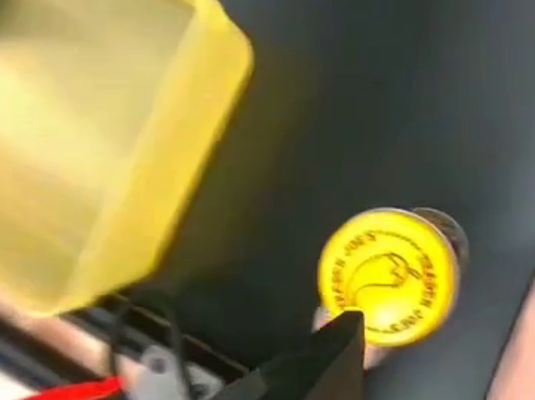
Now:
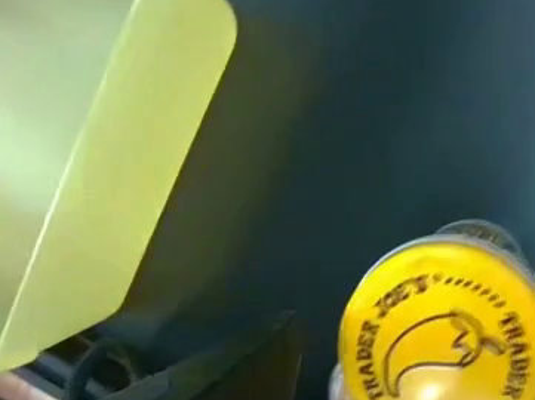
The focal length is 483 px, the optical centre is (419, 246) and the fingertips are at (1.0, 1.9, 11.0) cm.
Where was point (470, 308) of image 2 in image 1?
[401, 251]
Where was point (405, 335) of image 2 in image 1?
[361, 266]
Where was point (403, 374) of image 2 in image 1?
[359, 290]
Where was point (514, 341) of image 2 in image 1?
[427, 271]
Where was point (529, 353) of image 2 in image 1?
[436, 279]
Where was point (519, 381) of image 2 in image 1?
[430, 296]
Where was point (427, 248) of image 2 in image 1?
[379, 213]
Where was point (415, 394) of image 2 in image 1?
[366, 304]
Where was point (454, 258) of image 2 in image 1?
[394, 220]
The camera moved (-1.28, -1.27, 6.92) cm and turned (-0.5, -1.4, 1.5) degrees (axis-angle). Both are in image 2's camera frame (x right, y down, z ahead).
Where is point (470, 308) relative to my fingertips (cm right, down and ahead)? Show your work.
Same point in image 1: (401, 251)
Lens distortion: small
With the camera's turn undone = (401, 251) rotated by (0.5, 1.4, -1.5) degrees = (413, 247)
Disparity in y = 247 - 308 = -61 px
Pixels from centre = 247 - 246 = 1 px
Depth = (focal length * move down - pixels from centre * move ahead) / disparity = (483 * (-1.27) - 1 * 6.92) / (-61) = (-613.41 - 6.92) / (-61) = -620.33 / (-61) = 10.2 cm
Right of the camera = (x - centre x) * depth / focal length = (470 - 419) * 10.2 / 483 = 1.1 cm
Down from the camera = (y - centre y) * depth / focal length = (308 - 246) * 10.2 / 483 = 1.3 cm
From the fingertips = (right, down, depth) - fingertips = (1.1, 1.3, 10.2) - (1.0, 1.9, 11.0) = (0.1, -0.6, -0.8) cm
Would closing now pinch that exact spot? yes
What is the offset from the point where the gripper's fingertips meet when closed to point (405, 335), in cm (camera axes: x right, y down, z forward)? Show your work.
Same point in image 1: (361, 266)
Lens distortion: small
With the camera's turn undone = (361, 266) rotated by (0.5, 1.4, -1.5) degrees = (373, 263)
Disparity in y = 263 - 335 = -72 px
Pixels from centre = 263 - 246 = 17 px
Depth = (focal length * move down - pixels from centre * move ahead) / disparity = (483 * (-1.27) - 17 * 6.92) / (-72) = (-613.41 - 117.64) / (-72) = -731.05 / (-72) = 10.2 cm
Right of the camera = (x - centre x) * depth / focal length = (405 - 419) * 10.2 / 483 = -0.3 cm
Down from the camera = (y - centre y) * depth / focal length = (335 - 246) * 10.2 / 483 = 1.9 cm
From the fingertips = (right, down, depth) - fingertips = (-0.3, 1.9, 10.2) - (1.0, 1.9, 11.0) = (-1.3, 0.0, -0.8) cm
Would closing now pinch that exact spot? yes
